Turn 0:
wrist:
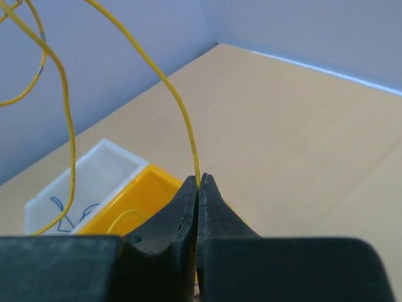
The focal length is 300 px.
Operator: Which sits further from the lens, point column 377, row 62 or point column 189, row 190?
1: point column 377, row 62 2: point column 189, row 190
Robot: 1
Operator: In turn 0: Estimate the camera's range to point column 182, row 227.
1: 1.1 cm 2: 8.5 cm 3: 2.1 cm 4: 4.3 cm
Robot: 2
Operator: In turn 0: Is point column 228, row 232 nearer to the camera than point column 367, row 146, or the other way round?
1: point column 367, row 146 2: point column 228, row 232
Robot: 2
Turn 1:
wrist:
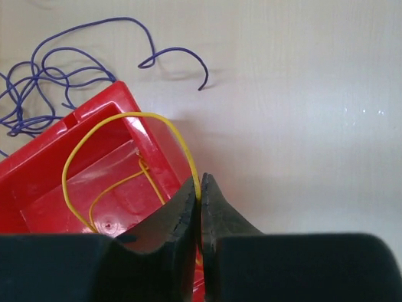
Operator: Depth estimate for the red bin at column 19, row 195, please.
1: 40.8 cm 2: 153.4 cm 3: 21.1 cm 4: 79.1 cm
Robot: 3
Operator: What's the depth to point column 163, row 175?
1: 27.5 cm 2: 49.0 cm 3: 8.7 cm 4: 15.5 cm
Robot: 4
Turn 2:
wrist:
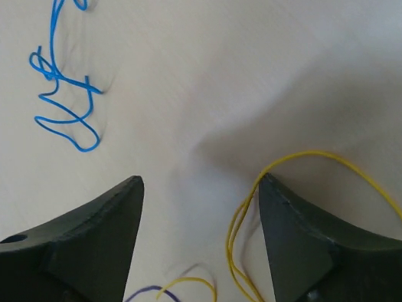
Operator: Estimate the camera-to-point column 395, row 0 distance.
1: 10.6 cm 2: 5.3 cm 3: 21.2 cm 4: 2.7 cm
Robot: 1
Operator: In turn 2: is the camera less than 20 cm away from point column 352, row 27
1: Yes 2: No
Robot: 1
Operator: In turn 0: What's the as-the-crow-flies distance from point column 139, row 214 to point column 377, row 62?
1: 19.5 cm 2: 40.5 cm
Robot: 2
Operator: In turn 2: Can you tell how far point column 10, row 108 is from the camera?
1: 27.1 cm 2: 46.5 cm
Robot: 1
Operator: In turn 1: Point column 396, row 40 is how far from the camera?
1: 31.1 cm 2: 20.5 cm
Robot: 2
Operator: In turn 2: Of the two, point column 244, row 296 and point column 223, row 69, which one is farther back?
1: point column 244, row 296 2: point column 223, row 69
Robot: 1
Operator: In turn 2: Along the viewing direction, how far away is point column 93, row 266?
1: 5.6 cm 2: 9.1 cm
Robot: 2
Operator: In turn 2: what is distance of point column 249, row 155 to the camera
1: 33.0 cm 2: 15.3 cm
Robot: 2
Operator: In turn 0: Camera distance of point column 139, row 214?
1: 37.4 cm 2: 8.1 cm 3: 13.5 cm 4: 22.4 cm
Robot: 1
